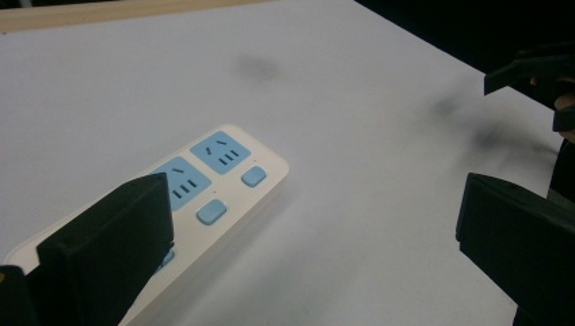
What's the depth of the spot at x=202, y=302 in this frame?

6.9 in from the camera.

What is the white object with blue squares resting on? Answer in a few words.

A pale grey tabletop

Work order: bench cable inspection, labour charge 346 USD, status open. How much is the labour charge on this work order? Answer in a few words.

346 USD

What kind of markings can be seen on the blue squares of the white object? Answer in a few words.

Dark slots for plugs

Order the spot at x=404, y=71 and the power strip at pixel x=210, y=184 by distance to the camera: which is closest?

The nearer one is the power strip at pixel x=210, y=184.

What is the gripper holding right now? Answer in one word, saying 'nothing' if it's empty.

Nothing

